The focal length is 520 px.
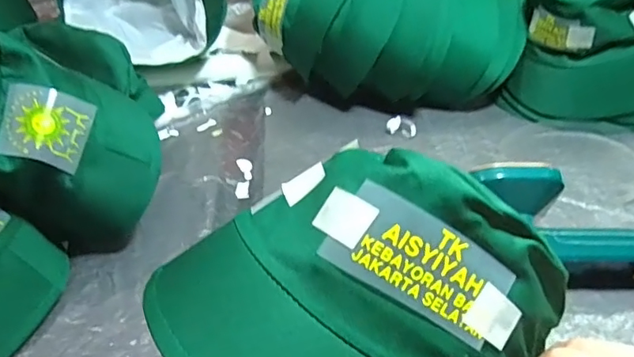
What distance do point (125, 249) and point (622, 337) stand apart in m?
0.416

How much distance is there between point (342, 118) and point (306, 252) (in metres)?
0.428

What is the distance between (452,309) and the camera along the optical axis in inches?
8.37

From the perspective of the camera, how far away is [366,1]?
1.969 feet

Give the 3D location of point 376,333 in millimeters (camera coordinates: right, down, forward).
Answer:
(24, 64, 210)

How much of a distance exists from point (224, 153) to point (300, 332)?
39.8cm

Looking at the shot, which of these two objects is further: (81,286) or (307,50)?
(307,50)

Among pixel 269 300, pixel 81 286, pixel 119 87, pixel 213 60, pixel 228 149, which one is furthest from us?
pixel 213 60

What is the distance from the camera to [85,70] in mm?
511

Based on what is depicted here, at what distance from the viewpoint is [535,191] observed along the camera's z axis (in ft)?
1.459

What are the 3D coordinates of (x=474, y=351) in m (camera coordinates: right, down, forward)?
(0.065, 0.072, 0.215)

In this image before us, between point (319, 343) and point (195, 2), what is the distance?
0.602 meters

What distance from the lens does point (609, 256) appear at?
1.409ft

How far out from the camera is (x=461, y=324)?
0.213m

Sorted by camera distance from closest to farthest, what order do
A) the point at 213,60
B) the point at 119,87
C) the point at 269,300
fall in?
the point at 269,300, the point at 119,87, the point at 213,60

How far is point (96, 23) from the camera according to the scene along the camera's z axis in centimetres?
70.3

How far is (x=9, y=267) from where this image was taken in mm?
375

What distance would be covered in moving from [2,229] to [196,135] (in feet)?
0.858

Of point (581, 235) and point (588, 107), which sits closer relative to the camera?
point (581, 235)

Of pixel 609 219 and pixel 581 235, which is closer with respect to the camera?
pixel 581 235

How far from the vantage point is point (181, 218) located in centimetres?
49.2

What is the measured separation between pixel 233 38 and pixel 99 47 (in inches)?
11.95

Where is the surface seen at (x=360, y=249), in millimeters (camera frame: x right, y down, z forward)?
(18, 30, 214)
